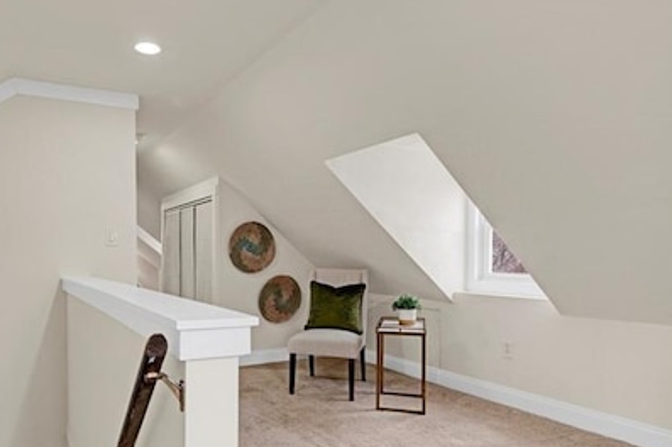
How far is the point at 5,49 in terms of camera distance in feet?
8.39

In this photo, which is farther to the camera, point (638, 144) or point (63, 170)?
point (63, 170)

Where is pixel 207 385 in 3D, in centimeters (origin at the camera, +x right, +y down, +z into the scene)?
(-32, 40, 126)

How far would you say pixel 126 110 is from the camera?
3548mm

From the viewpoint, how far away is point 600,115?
7.82 ft

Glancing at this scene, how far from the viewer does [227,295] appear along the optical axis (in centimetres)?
523

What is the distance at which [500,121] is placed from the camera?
2.73 metres

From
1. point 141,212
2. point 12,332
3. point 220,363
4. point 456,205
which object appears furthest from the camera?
point 141,212

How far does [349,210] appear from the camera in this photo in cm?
432

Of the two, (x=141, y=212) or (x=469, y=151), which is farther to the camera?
(x=141, y=212)

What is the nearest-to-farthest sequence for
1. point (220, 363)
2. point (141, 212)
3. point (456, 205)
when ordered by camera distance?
point (220, 363) → point (456, 205) → point (141, 212)

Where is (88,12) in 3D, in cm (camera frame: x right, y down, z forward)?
(-110, -93, 229)

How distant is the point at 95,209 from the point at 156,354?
92.1 inches

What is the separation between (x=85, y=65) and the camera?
2.92m

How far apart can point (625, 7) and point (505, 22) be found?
0.40 meters

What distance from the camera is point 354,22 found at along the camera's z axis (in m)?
2.58

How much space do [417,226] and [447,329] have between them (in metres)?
0.90

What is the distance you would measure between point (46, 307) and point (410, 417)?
2500 millimetres

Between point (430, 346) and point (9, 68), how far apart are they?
12.3 feet

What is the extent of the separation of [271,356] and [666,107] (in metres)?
4.07

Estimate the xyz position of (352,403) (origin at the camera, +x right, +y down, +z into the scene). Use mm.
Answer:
(113, 1347, 3936)

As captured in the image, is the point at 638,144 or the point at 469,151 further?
the point at 469,151

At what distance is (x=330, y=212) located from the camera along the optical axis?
454 cm
